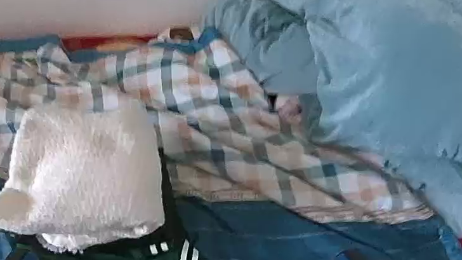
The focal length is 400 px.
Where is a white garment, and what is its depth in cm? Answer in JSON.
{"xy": [84, 184], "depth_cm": 59.8}
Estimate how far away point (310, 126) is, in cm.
87.8
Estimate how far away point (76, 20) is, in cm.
115.8
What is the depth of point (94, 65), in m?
1.047
